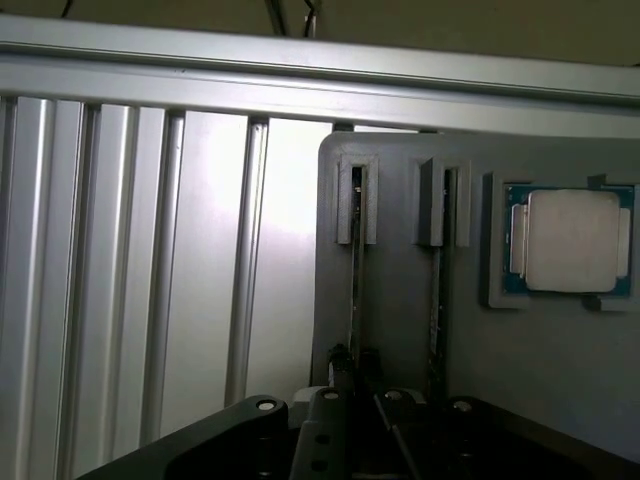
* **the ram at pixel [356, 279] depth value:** 16.5 centimetres
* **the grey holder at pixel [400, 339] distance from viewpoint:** 17.4 centimetres
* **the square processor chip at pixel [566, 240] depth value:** 15.9 centimetres
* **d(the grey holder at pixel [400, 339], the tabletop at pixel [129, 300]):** 12.7 centimetres
